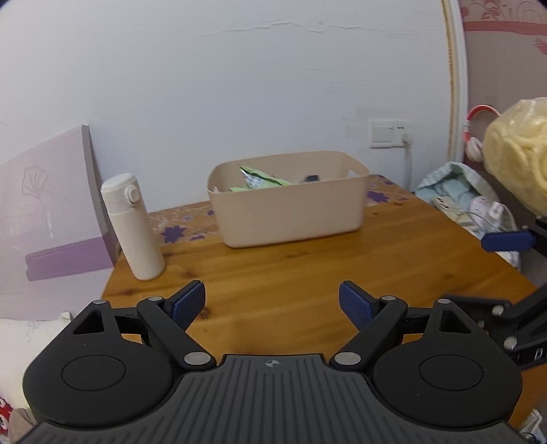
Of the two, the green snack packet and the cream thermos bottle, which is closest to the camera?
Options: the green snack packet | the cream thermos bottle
the cream thermos bottle
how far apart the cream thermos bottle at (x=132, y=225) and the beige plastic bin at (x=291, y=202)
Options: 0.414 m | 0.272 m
0.272 m
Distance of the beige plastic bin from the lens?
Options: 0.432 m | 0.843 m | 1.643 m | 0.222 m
0.432 m
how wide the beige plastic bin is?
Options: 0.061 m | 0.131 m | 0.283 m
0.283 m
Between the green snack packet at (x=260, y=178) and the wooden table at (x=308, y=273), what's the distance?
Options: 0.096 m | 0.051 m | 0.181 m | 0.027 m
0.181 m
